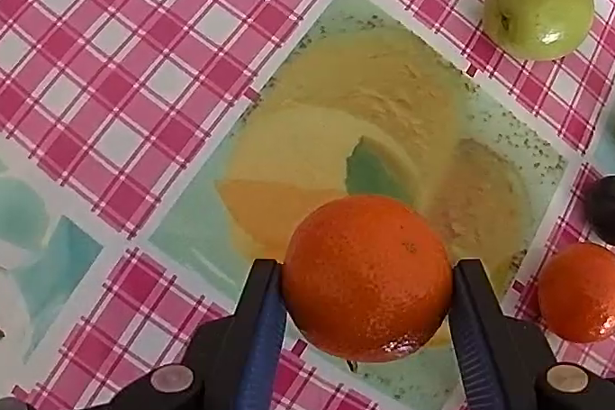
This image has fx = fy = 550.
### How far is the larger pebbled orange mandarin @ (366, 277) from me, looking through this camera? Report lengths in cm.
Approximately 10 cm.

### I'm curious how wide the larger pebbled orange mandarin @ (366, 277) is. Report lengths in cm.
Approximately 4 cm.

